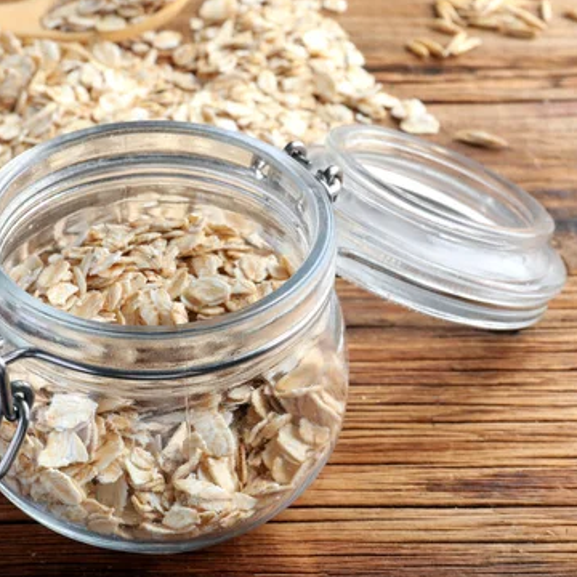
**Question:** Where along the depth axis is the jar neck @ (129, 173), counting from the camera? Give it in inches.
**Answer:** 20.6 in.

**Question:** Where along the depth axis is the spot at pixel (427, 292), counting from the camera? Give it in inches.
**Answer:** 22.0 in.

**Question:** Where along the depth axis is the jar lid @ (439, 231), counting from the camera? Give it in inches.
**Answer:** 21.8 in.

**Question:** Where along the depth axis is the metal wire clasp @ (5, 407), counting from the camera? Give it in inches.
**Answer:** 17.9 in.

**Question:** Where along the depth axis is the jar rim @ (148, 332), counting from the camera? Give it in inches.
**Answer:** 17.7 in.

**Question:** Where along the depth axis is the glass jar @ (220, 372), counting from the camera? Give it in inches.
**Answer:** 18.4 in.

